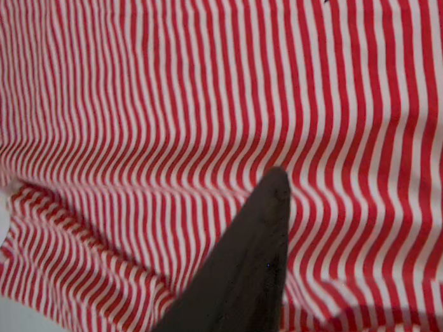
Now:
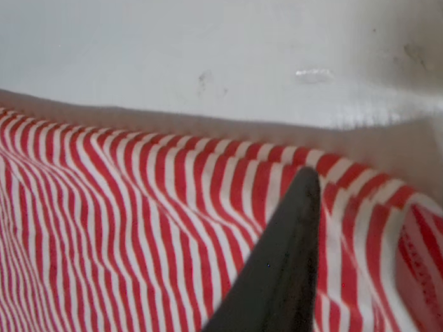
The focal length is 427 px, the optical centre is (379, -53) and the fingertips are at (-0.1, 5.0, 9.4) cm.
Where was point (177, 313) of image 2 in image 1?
[256, 20]
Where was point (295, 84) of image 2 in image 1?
out of view
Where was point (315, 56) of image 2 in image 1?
out of view
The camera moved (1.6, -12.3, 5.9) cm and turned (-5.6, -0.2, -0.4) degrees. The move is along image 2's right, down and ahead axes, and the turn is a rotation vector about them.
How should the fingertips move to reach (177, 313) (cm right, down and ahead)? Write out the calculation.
In image 1: (256, 20)
Lens distortion: small
Without the rotation = (256, 20) rotated by (5.6, 0.2, 0.4) degrees = (259, -23)
Shift in y = -23 - 313 = -336 px
Pixels from centre = -23 - (-53) = 30 px
Depth = (focal length * move down - pixels from centre * move ahead) / shift = (427 * (-12.3) - 30 * 5.9) / (-336) = (-5252.1 - 177) / (-336) = -5429.1 / (-336) = 16.2 cm
Right of the camera: about -7.7 cm
Down from the camera: about 13.0 cm
Offset = (right, down, depth) - fingertips = (-7.7, 13.0, 16.2) - (-0.1, 5.0, 9.4) = (-7.6, 8.0, 6.8) cm
If I closed now, would that point be between the fingertips? no
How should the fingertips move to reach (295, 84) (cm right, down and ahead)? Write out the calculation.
In image 1: out of view, so can't triangulate
Depth: about 12.5 cm
Right of the camera: about -2.5 cm
Down from the camera: about 3.8 cm
Offset = (right, down, depth) - fingertips = (-2.5, 3.8, 12.5) - (-0.1, 5.0, 9.4) = (-2.4, -1.2, 3.1) cm
If I closed now, would that point be between the fingertips? no
